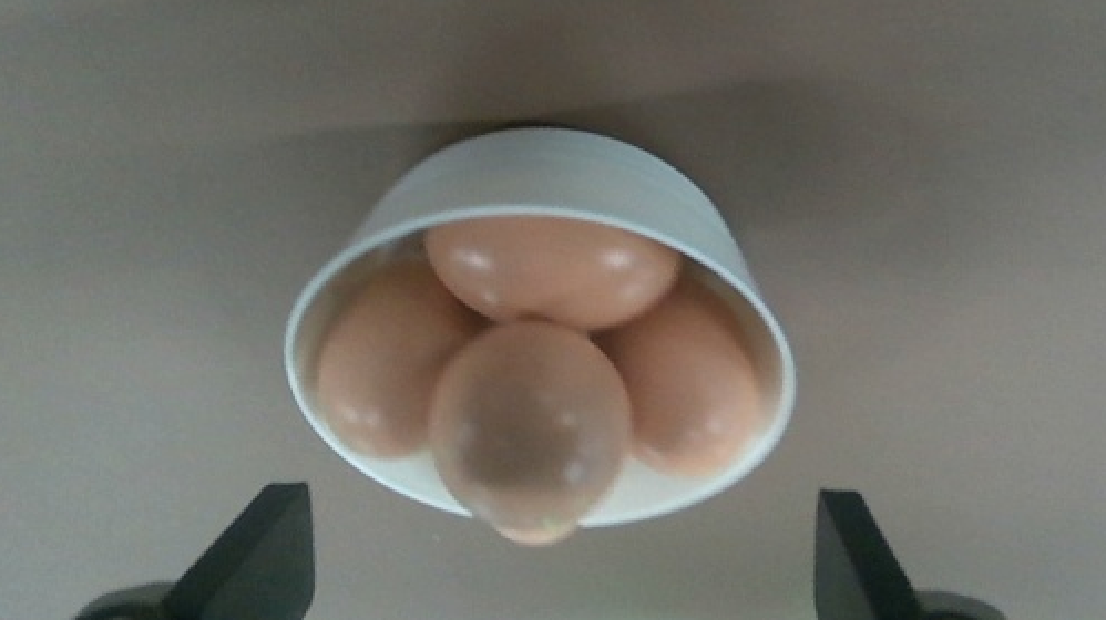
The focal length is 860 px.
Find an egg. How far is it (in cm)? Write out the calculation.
Location: (570, 271)
Edges: (428, 256), (670, 286)
Size in pixels = sqrt((670 - 428)**2 + (286 - 256)**2) = 244 px
Real size ~ 5.5 cm
Distance = focal length * real size / size in pixels = 860 * 5.5 / 244 = 19.4 cm
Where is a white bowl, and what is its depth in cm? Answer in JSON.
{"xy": [537, 169], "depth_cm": 18.3}
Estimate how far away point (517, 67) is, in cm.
20.0
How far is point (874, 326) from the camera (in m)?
0.256
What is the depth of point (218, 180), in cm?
22.1
